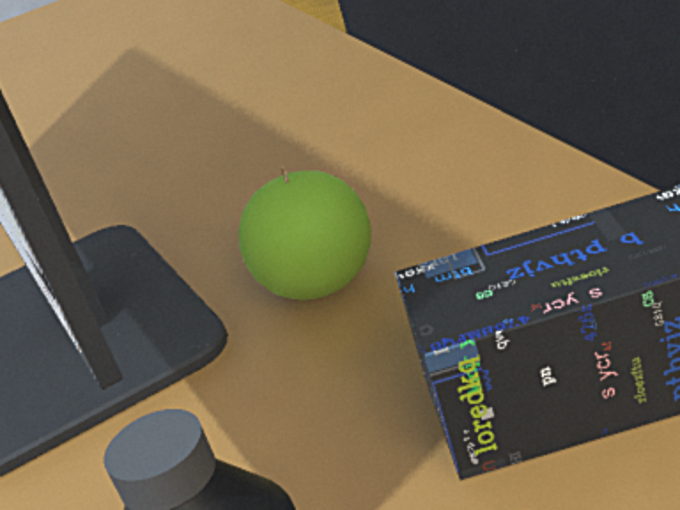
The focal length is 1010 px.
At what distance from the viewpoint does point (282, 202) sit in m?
0.57

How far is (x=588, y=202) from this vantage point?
619 mm

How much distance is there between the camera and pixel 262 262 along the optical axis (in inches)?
22.68

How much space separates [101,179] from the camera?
86.0 cm

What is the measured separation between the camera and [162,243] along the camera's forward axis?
2.387 feet

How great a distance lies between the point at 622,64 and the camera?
0.99m

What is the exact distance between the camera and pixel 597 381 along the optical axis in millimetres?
433

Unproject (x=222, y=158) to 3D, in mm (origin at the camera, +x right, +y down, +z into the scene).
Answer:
(-96, -79, 829)

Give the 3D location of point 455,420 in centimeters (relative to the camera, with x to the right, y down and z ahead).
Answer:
(4.9, 7.1, 43.3)

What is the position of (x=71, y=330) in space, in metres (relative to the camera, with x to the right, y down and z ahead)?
(-0.087, 0.024, 0.328)

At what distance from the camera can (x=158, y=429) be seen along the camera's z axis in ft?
0.99

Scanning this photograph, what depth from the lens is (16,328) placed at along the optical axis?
657 mm
